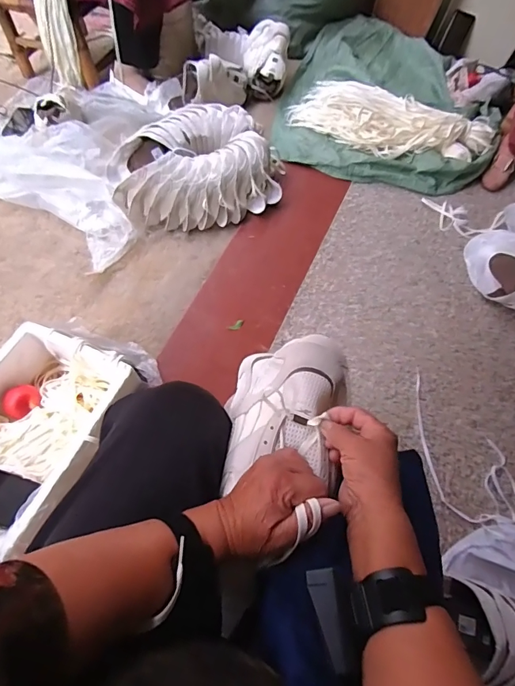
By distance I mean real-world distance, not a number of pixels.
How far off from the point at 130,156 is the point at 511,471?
3.998 ft

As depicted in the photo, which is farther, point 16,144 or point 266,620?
point 16,144

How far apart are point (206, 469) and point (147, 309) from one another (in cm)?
65.2

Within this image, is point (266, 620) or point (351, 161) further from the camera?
point (351, 161)

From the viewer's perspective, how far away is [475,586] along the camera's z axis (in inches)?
26.42

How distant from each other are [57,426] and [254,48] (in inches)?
48.95

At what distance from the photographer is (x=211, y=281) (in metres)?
1.01

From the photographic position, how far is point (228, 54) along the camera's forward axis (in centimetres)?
131.3

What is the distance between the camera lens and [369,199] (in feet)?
3.91

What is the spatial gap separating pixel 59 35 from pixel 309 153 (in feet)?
2.59

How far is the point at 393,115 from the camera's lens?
125.1 cm

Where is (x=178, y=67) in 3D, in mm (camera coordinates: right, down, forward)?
(-254, -882, 1329)

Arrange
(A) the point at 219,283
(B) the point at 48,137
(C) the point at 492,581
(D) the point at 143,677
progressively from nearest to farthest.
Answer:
(D) the point at 143,677
(C) the point at 492,581
(A) the point at 219,283
(B) the point at 48,137

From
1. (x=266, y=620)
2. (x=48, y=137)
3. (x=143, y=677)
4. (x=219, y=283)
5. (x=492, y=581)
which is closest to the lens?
(x=143, y=677)

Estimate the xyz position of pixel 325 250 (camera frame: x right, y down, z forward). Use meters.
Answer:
(0.179, -0.245, 1.101)

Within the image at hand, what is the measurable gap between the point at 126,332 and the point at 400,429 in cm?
66.1

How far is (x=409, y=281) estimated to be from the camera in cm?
109.3

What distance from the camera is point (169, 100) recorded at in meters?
1.30

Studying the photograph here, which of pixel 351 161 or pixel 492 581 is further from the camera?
pixel 351 161

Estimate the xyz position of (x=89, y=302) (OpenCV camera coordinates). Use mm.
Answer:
(-415, -100, 1022)

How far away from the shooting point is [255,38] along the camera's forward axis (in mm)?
1294

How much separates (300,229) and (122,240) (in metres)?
0.47

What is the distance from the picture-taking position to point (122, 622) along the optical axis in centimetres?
30.3
